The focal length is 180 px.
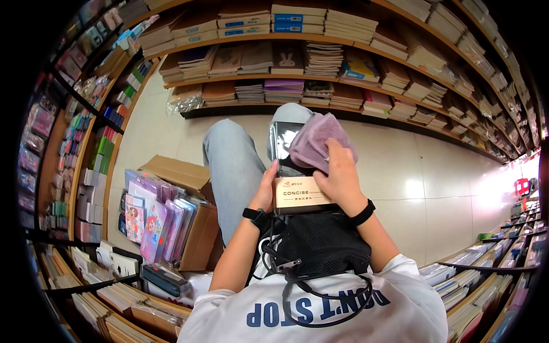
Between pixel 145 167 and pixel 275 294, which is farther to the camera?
pixel 145 167

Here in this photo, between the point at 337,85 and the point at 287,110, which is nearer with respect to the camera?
the point at 287,110

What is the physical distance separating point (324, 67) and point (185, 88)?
0.726 metres

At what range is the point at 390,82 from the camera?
0.650 m

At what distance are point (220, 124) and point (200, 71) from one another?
1.469 feet

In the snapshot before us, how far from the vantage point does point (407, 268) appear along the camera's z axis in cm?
27.2

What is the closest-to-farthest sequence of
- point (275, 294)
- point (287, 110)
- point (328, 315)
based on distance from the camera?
point (328, 315) < point (275, 294) < point (287, 110)

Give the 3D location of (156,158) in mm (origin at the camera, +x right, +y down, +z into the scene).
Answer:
(-646, -111, 696)

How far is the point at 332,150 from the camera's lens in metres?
0.340

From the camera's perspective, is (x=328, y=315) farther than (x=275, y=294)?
No

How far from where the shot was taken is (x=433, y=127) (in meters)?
0.935

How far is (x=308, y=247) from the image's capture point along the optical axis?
288 mm

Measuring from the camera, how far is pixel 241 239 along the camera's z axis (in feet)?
1.121

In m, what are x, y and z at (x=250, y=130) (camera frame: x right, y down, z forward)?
(-0.175, -0.246, 0.825)

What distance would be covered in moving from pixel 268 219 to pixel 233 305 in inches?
7.97

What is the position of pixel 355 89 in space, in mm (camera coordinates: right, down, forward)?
(370, -489, 793)

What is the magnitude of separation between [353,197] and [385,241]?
4.95 inches

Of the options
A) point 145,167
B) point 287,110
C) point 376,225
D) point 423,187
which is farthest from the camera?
point 423,187

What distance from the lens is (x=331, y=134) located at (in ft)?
1.256

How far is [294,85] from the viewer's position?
74.4 centimetres

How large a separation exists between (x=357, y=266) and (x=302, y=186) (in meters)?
0.202

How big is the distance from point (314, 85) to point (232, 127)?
0.582 m

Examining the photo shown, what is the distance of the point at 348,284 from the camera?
0.221m
